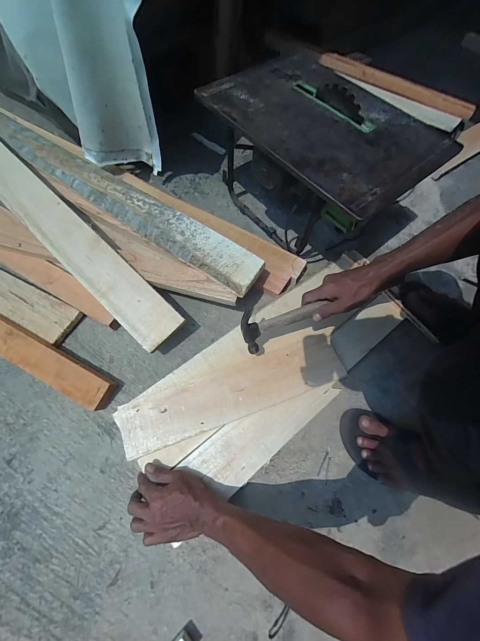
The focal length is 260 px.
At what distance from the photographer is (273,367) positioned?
538 millimetres

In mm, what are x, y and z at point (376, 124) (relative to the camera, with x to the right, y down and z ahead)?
(283, -404, 544)

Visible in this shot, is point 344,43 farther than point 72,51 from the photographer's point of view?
Yes

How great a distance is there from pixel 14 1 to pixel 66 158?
0.914ft

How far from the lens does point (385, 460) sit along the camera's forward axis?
482 mm

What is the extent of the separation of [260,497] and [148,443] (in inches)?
8.90

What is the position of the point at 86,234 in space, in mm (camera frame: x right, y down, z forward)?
(-345, -193, 593)

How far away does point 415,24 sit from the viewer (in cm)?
97.1

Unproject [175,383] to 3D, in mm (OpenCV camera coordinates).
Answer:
(-132, 129, 537)

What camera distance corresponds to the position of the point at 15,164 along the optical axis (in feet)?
2.057

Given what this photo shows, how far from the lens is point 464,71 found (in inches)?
40.77

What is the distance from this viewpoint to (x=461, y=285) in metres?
0.660

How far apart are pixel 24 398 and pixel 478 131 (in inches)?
57.78

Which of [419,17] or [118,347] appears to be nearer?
[118,347]

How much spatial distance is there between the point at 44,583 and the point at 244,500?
1.121 feet

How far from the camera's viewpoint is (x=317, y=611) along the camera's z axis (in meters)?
0.266

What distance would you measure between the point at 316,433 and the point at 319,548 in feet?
0.780

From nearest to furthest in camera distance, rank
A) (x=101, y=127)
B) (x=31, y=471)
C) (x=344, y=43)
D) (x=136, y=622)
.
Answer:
1. (x=136, y=622)
2. (x=31, y=471)
3. (x=101, y=127)
4. (x=344, y=43)

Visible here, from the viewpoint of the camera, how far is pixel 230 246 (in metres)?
0.595

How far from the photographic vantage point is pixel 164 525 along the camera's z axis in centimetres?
41.2

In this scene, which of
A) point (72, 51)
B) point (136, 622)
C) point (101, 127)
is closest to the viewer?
point (136, 622)

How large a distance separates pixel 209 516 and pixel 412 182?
66.9 centimetres
